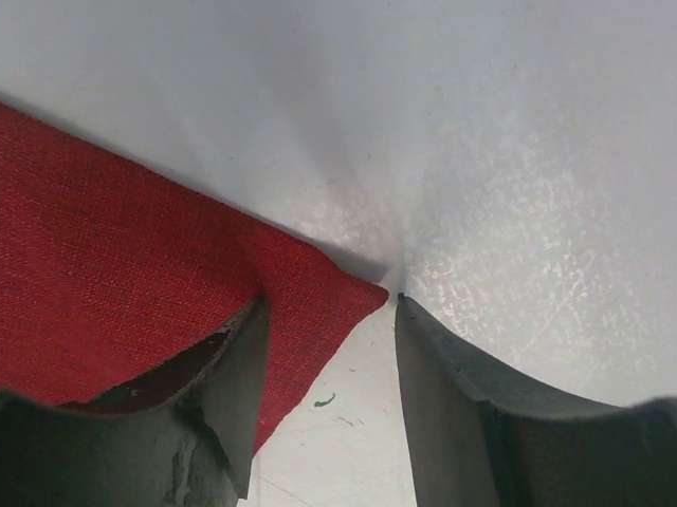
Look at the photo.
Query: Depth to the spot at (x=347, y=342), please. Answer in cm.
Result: The distance from the camera to the spot at (x=347, y=342) is 17 cm.
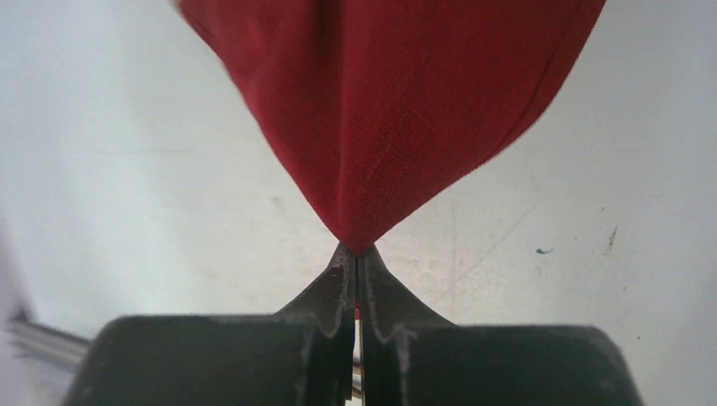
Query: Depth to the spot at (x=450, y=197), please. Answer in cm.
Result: The distance from the camera to the spot at (x=450, y=197) is 30 cm.
